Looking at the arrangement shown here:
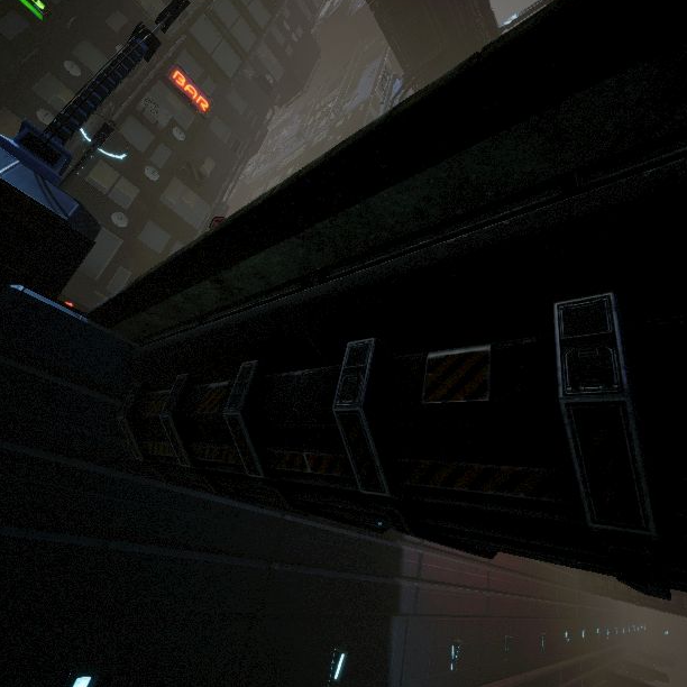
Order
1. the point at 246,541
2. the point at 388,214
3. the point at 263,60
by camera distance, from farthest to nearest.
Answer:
1. the point at 263,60
2. the point at 246,541
3. the point at 388,214

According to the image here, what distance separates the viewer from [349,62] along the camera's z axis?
143 ft

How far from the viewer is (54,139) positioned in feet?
21.8

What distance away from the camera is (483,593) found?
14.5 meters

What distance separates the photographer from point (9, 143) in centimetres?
584

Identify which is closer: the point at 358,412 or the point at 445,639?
the point at 358,412

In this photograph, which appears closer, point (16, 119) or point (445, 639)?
point (445, 639)

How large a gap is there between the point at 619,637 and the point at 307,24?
6854 centimetres

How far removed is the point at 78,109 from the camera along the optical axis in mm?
7031

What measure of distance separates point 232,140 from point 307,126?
74.0ft

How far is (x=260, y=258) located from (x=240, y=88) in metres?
26.4

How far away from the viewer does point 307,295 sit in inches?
122

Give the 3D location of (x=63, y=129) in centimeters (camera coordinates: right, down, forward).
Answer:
(-528, -403, 675)

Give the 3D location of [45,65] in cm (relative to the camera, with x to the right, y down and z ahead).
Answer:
(-1273, -1185, 1532)

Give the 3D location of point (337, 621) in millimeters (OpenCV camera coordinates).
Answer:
(-152, 6649, 8508)

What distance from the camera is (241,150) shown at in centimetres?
2254

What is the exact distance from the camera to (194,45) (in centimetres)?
1957

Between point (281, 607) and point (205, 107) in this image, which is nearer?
point (281, 607)

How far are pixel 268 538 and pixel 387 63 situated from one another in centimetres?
4584

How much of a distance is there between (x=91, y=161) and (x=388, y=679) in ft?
68.5

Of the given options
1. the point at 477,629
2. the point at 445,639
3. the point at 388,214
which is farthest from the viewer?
the point at 477,629

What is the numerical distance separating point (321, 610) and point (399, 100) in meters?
27.4

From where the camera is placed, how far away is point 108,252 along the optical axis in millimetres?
14853
